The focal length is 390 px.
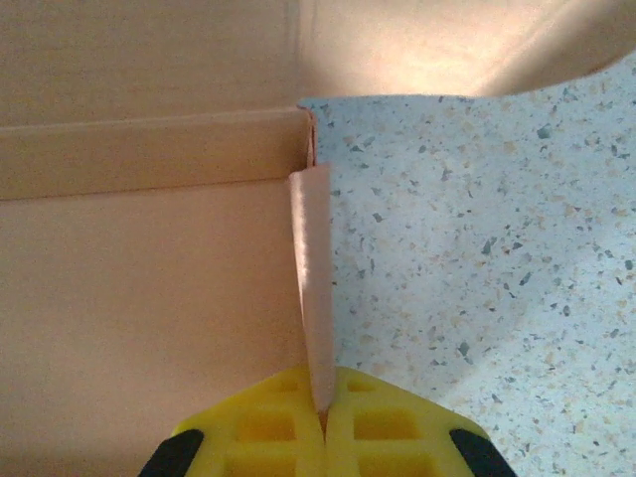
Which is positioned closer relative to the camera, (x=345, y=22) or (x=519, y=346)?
(x=345, y=22)

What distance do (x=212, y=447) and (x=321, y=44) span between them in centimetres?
9.3

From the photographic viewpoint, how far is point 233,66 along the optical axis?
0.098 metres

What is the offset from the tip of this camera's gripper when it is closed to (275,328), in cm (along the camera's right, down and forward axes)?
(-1.3, -1.1, 1.5)

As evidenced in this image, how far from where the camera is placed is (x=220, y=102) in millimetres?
99

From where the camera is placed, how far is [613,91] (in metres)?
0.113

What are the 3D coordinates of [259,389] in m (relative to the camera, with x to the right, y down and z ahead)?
(-0.012, 0.030, 0.078)

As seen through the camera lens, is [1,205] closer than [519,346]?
Yes

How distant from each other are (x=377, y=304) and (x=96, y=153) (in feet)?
0.272

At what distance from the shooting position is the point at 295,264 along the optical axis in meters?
0.106

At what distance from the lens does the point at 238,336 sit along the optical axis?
107mm

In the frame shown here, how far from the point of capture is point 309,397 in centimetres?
7.5

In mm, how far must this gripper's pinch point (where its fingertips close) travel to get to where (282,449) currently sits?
35

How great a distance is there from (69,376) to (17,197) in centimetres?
4.9

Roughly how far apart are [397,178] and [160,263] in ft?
0.225

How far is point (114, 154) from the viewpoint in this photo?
92mm

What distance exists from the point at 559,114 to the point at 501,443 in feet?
0.340

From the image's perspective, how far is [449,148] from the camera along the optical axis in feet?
0.361

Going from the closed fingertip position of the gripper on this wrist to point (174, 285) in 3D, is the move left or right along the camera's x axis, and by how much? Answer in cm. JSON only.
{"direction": "left", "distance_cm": 4.0}

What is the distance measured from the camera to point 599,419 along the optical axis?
127 millimetres

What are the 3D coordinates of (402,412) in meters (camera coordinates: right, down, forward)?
(0.015, 0.031, 0.070)

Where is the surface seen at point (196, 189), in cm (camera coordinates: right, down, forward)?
(-3.3, -1.4, 10.3)

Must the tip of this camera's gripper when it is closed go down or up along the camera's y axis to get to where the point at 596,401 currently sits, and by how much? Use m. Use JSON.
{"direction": "down", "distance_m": 0.018}

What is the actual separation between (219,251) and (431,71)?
7.6 centimetres
